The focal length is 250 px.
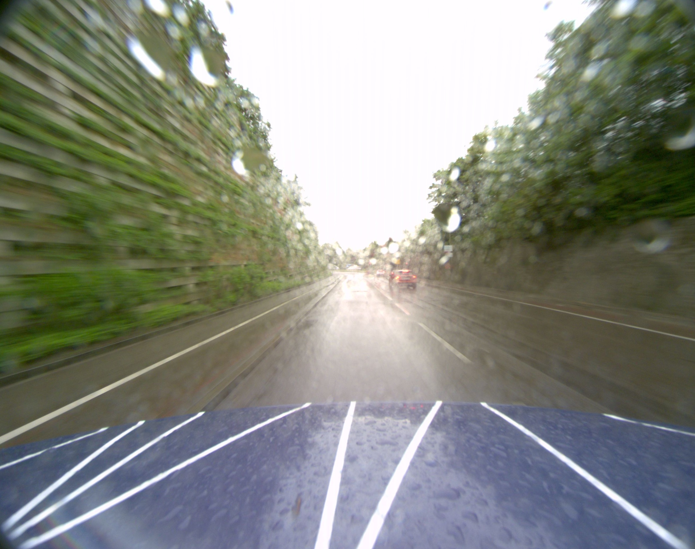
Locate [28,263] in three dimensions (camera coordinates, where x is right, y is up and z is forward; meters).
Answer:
(-5.86, 0.21, 4.83)

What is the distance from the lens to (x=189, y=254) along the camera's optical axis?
31.3ft

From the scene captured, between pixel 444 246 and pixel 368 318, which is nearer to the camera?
pixel 368 318

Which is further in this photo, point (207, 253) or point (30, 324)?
point (207, 253)

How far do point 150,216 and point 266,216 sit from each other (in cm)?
1343

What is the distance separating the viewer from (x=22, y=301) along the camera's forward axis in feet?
13.4

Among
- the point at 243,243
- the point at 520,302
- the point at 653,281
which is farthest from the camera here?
the point at 243,243

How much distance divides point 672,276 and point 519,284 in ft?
22.5

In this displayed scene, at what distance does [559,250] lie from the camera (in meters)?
10.8

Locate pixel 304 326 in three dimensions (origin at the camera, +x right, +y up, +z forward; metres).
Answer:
(-1.32, -1.61, 7.87)

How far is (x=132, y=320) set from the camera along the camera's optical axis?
5.73m

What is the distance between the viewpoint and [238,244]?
42.5ft

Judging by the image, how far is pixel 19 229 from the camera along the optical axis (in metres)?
4.74

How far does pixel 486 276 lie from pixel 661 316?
1099cm

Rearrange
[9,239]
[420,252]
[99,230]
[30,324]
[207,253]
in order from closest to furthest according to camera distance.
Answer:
[30,324] < [9,239] < [99,230] < [207,253] < [420,252]

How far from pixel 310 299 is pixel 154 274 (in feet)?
24.8

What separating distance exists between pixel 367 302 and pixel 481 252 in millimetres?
11317

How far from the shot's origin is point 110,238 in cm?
607

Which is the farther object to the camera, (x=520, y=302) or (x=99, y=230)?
(x=520, y=302)

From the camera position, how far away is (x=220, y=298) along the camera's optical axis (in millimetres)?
9797

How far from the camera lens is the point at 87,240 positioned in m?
5.76

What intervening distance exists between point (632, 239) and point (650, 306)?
225cm

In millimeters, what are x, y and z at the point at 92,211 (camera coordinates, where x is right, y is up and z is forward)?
(-5595, 1393, 5739)
